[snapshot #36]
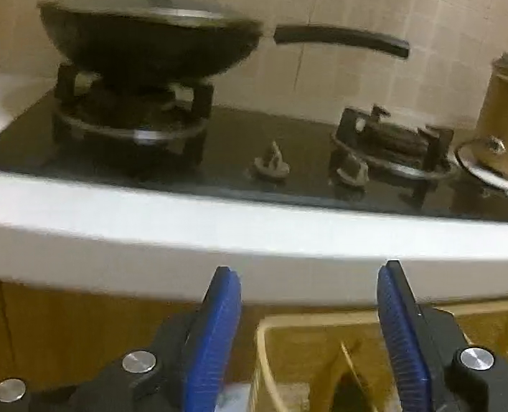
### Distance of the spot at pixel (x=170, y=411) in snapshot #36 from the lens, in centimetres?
7.4 cm

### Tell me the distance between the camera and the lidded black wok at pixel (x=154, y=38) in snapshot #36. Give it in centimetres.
44.4 cm

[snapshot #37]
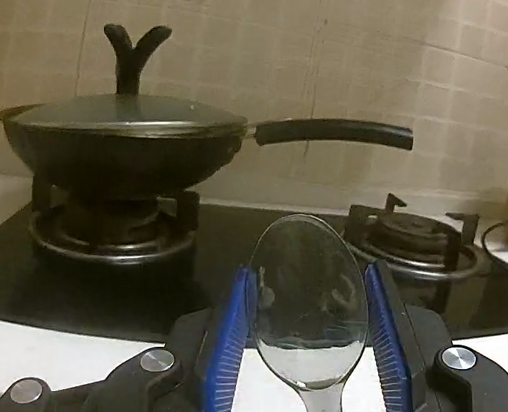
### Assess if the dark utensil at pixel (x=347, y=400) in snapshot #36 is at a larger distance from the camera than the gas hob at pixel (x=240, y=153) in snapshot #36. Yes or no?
No

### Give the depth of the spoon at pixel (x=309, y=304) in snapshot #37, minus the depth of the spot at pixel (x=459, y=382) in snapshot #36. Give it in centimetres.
5.4 cm

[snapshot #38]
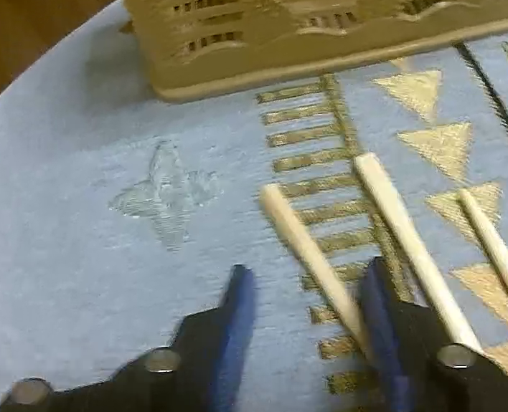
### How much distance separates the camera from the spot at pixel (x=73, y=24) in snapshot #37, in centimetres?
71.8 cm

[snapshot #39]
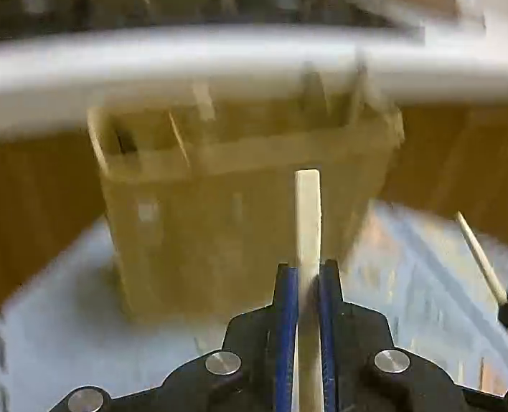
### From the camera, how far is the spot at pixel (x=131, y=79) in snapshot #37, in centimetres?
49.4 cm

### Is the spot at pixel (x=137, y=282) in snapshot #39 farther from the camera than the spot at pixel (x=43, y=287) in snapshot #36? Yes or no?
No

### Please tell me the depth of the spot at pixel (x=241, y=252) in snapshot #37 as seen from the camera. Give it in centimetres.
54.6 cm

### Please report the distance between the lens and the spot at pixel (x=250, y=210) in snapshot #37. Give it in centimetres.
73.6 cm

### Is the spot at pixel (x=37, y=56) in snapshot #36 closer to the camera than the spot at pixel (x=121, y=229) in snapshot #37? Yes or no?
No

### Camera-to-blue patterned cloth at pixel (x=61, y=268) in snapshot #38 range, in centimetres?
14.8 cm

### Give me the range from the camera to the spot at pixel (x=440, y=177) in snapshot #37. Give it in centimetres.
88.9 cm

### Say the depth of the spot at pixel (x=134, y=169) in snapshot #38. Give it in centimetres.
16.2 cm

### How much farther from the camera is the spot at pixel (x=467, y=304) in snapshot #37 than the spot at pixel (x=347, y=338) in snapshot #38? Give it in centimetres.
32.8 cm

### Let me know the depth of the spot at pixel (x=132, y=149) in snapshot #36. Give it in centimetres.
47.6 cm

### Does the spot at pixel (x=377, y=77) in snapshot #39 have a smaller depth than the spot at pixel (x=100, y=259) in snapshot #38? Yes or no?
No

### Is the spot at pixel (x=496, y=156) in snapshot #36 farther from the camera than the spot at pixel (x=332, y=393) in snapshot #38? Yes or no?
Yes

